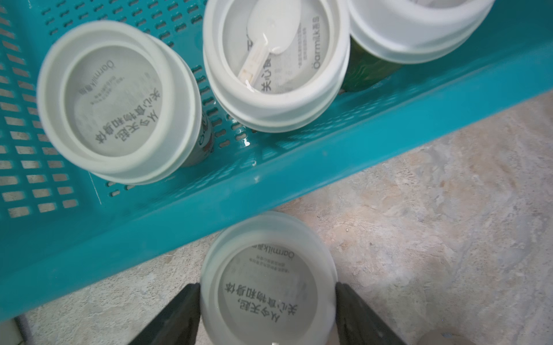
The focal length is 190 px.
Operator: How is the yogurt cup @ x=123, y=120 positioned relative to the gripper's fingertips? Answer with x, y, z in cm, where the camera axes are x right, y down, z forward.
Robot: -6.8, -7.6, -0.5
